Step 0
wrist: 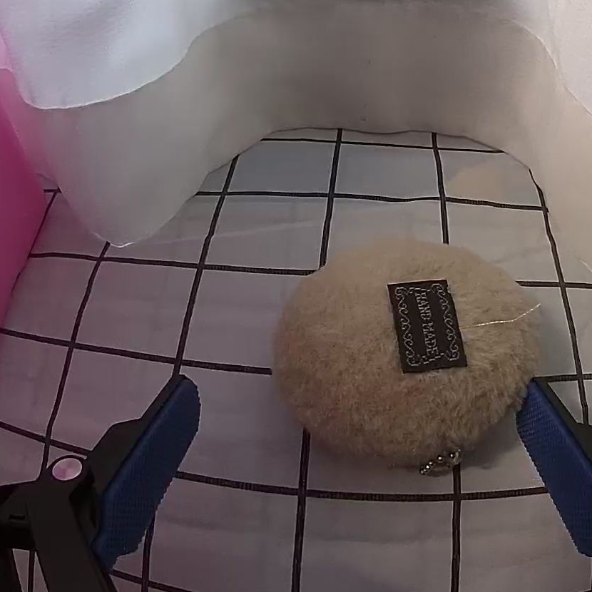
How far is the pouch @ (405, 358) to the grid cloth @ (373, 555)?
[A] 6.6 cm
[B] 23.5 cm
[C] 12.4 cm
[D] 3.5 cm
[A] 6.6 cm
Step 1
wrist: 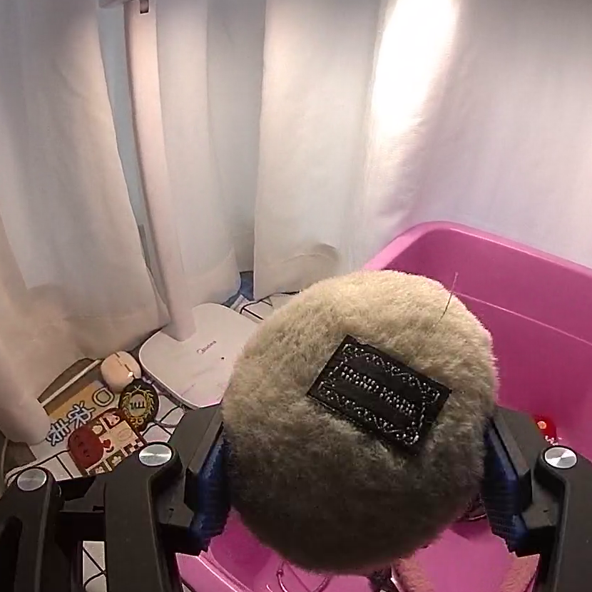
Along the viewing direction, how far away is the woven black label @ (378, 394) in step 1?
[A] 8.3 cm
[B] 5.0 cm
[A] 8.3 cm
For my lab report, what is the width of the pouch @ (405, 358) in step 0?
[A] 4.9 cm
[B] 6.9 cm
[B] 6.9 cm
